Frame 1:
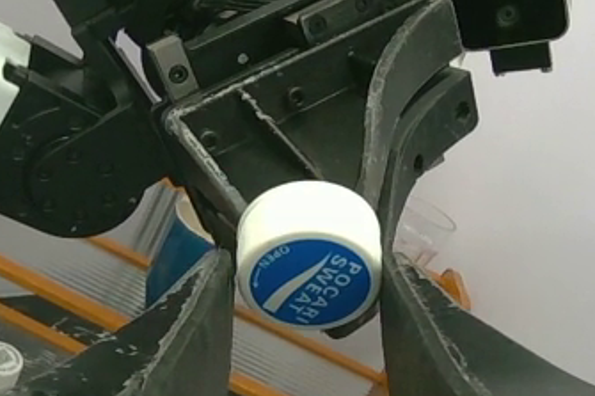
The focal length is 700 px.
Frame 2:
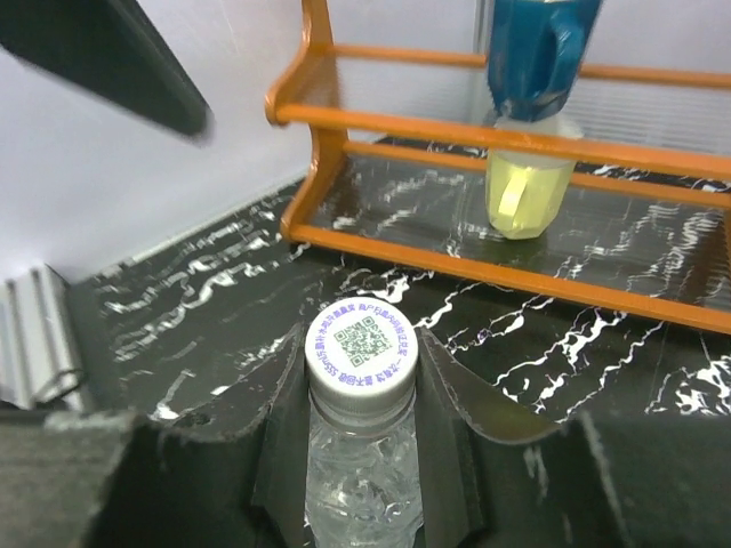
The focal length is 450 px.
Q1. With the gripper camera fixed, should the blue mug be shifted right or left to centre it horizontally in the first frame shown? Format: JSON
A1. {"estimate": "right"}

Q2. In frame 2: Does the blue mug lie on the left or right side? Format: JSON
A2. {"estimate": "right"}

